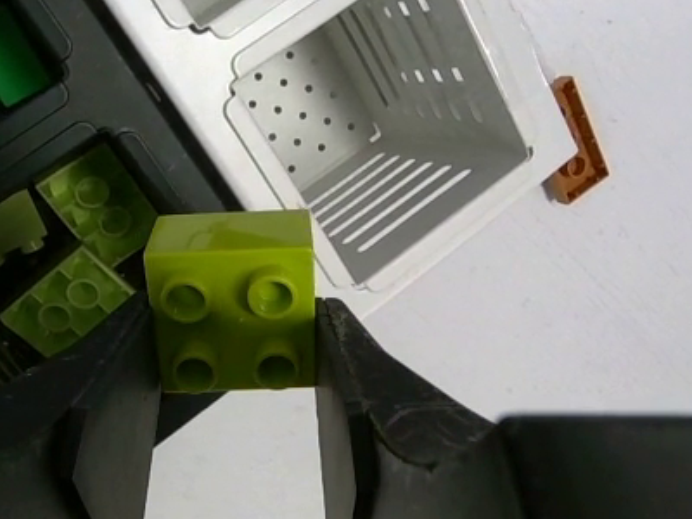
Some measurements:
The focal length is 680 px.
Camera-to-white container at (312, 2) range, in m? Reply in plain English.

That's 0.188 meters.

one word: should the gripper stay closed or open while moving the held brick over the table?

Closed

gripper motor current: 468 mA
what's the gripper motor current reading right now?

The gripper motor current is 468 mA.

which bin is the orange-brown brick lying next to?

The white one

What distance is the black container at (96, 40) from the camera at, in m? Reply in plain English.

That's 0.168 meters.

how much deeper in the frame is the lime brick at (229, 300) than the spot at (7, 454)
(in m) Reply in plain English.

0.073 meters, approximately.

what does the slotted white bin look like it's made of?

Plastic

